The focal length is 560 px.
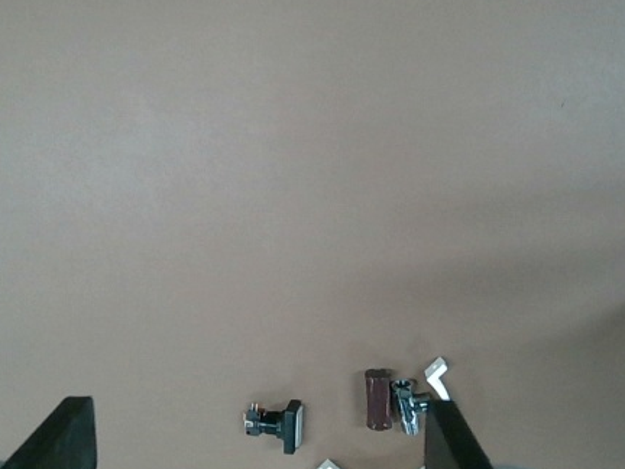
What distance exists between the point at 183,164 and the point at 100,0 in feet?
0.667

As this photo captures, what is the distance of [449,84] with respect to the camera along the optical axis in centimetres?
60.9

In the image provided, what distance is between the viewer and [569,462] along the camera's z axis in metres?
0.649

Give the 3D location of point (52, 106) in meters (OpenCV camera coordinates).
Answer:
(-0.295, -0.145, 0.621)

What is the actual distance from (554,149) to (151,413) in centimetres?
54.6

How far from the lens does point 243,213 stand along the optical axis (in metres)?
0.629

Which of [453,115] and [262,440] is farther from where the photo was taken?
[262,440]

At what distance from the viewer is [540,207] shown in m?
0.620

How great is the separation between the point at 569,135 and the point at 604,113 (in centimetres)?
4.3

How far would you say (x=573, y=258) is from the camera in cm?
62.5

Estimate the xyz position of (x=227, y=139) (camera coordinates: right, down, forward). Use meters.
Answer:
(-0.095, -0.106, 0.621)

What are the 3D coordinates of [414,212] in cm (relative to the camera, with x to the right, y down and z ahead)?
(11.2, -2.5, 62.4)

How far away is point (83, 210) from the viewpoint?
2.076 ft

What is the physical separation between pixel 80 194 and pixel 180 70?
0.182m

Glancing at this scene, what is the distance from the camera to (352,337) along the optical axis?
0.641 m

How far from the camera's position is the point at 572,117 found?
0.609 meters

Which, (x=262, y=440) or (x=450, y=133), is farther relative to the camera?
(x=262, y=440)

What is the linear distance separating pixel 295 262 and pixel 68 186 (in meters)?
0.274

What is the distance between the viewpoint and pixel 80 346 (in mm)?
650

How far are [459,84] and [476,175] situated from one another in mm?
101
